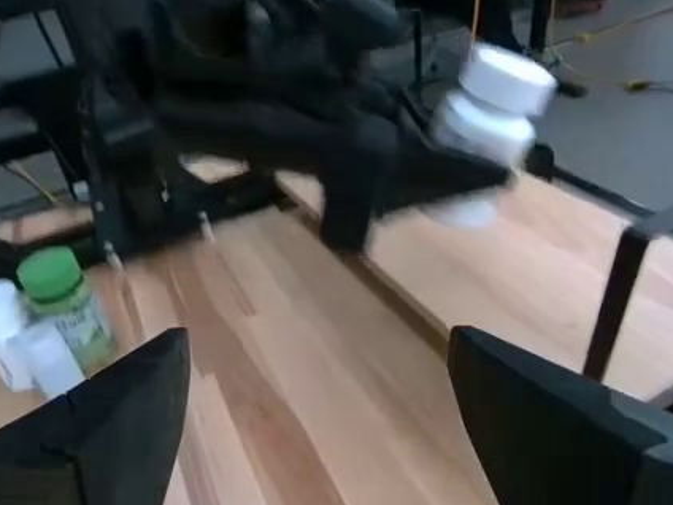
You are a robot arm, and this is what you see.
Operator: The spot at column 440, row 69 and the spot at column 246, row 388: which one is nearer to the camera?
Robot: spot at column 246, row 388
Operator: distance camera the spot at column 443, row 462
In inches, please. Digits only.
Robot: 12.9
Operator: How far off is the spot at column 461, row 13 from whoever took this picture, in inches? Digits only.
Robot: 101.8
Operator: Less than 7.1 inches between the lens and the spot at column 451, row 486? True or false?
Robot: False.
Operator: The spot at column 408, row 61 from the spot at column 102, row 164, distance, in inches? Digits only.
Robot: 124.6
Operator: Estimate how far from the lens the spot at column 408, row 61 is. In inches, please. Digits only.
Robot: 132.9
